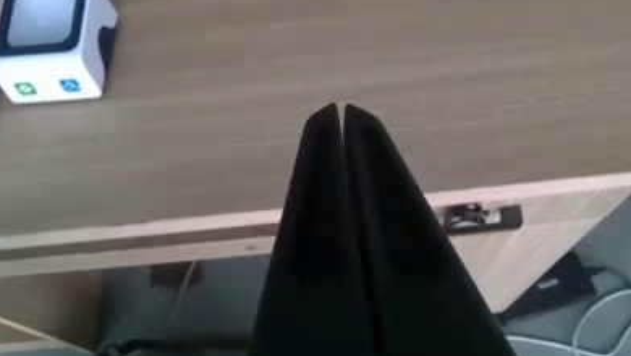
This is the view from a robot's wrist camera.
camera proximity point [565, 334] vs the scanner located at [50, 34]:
the scanner located at [50, 34]
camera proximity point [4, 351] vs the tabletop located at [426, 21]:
the tabletop located at [426, 21]
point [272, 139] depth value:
46.2 cm
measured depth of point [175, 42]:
51.8 cm
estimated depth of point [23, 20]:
46.9 cm
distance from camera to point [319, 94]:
48.2 cm
